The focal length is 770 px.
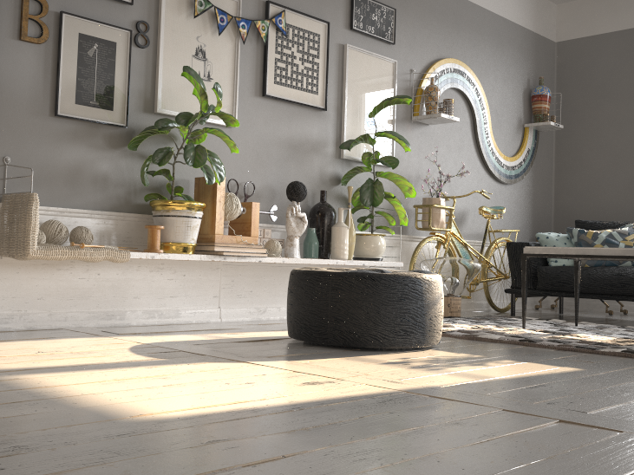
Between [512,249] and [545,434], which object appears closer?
[545,434]

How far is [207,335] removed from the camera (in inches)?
147

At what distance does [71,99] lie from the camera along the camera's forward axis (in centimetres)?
379

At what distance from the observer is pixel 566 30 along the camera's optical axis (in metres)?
7.61

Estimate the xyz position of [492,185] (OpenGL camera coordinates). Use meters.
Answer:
(1.53, 0.46, -6.80)

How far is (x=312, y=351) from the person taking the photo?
3.22 meters

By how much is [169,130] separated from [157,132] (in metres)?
0.07

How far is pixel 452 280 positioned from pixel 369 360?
8.28ft

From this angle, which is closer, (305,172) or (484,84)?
(305,172)

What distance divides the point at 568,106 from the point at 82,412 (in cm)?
671

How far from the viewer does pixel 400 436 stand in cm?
172

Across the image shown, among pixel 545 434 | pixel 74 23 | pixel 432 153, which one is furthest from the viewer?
pixel 432 153

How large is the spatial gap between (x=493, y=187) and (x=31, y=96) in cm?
432

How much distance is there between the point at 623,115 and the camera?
23.6 ft

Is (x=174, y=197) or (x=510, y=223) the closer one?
(x=174, y=197)

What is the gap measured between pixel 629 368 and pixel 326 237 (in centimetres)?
226

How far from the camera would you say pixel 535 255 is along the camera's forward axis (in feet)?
14.9

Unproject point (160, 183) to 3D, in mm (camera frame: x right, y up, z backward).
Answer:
(-871, 301, -4212)

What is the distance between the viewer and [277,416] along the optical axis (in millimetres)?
1874

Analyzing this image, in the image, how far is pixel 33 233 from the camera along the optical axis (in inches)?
131

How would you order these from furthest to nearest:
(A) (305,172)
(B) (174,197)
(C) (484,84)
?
(C) (484,84) > (A) (305,172) > (B) (174,197)

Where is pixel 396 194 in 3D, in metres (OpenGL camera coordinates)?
(0.60, 0.32, -5.80)

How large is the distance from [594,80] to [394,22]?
266cm
